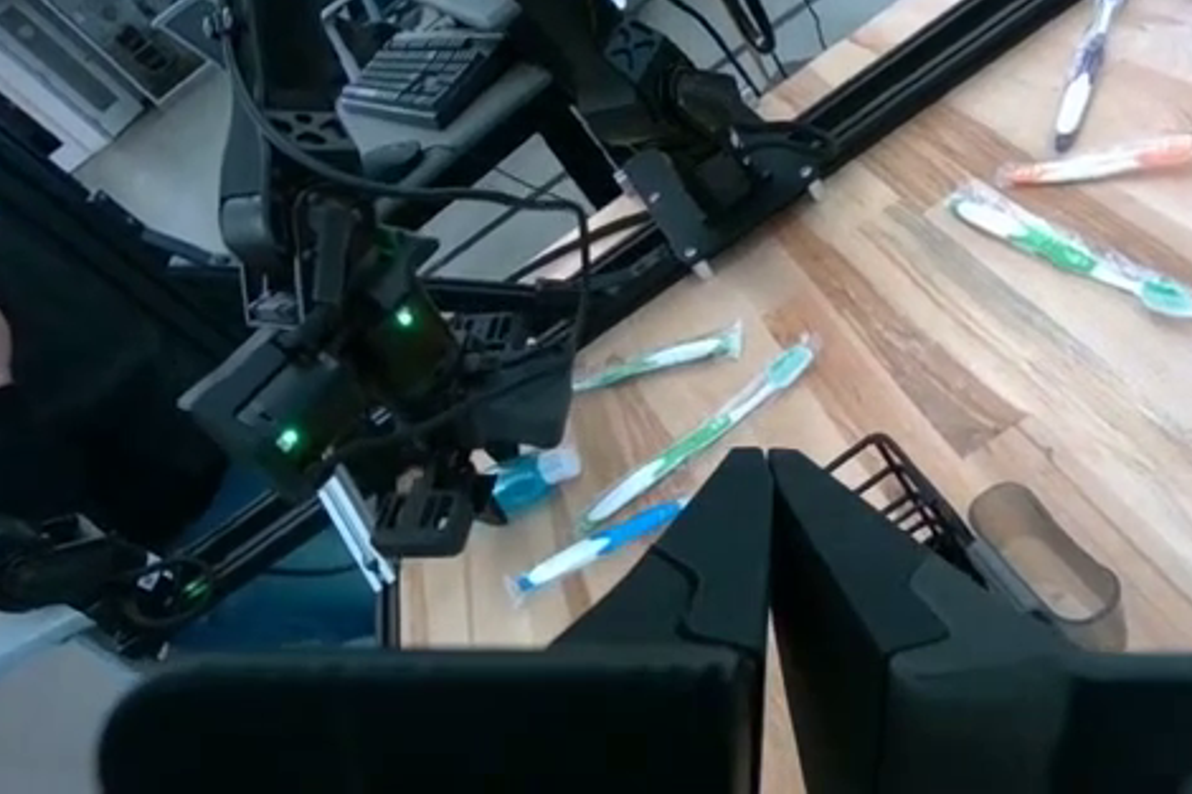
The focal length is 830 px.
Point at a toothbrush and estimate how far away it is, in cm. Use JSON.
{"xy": [792, 364], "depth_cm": 52.4}
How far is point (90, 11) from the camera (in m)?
4.494
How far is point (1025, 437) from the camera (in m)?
0.413
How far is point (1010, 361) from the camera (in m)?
0.448
